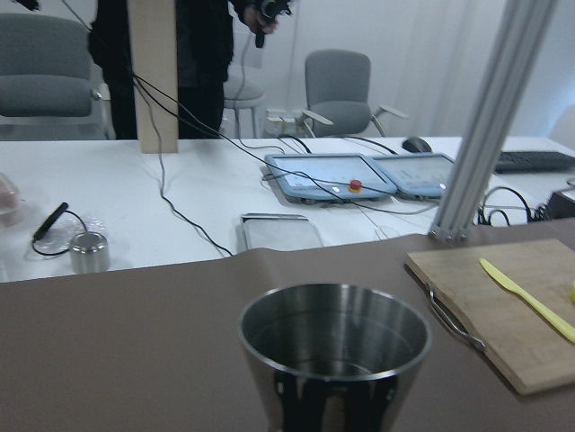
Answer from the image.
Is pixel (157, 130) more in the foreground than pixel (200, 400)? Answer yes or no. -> no
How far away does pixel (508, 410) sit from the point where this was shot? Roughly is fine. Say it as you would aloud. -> forty-four centimetres
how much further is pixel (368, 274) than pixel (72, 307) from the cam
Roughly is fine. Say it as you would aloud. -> twelve centimetres
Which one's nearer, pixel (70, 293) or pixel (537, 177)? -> pixel (70, 293)
